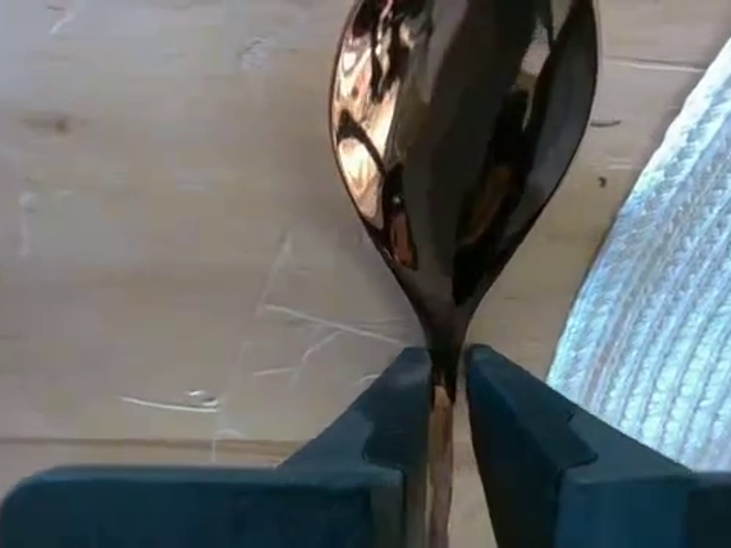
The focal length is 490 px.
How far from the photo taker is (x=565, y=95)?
0.261ft

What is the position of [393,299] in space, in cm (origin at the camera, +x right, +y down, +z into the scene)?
(0.6, 0.5, 10.0)

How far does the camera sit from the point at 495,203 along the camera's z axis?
86mm

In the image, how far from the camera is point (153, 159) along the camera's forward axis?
0.294ft

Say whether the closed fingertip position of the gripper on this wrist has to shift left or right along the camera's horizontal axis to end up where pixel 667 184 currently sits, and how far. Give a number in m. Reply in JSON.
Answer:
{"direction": "right", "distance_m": 0.039}

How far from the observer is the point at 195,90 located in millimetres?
85

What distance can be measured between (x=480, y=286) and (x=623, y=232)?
1.19 inches

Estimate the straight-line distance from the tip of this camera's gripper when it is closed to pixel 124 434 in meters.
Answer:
0.073

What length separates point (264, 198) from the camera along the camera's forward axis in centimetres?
9.2

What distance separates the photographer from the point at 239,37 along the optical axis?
0.082 metres

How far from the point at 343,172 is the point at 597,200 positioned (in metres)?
0.048

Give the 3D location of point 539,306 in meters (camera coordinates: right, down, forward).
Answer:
(0.036, 0.007, 0.100)

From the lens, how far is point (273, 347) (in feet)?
0.343

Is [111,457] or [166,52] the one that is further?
[111,457]

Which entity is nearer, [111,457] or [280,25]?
[280,25]

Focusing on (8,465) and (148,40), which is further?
(8,465)

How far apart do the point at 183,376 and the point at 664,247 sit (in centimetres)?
10.2

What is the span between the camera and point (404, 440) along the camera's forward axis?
0.063 m

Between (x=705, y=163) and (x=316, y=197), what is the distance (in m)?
0.072

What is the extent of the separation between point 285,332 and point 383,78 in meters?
0.053

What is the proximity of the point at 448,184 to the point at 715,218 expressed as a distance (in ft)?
0.176

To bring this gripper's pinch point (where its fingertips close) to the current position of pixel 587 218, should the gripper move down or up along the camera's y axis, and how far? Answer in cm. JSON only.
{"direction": "up", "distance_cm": 3.1}

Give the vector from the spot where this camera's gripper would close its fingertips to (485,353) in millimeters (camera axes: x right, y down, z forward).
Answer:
(6, -4, -12)

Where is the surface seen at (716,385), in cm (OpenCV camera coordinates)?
(7.9, 2.5, 10.5)

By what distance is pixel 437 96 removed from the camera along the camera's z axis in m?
0.080
